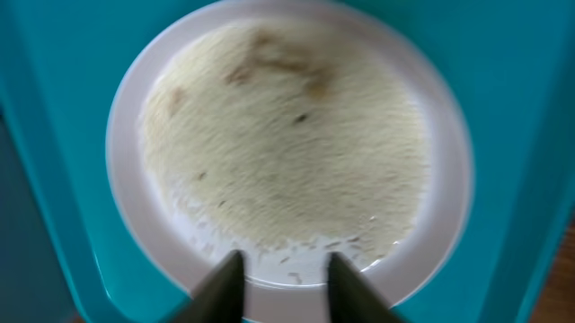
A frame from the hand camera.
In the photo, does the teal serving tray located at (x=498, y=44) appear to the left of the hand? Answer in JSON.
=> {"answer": false}
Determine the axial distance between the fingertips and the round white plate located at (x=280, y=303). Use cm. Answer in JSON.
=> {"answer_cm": 6.9}
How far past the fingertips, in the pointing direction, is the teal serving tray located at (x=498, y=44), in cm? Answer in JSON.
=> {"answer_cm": 6.9}
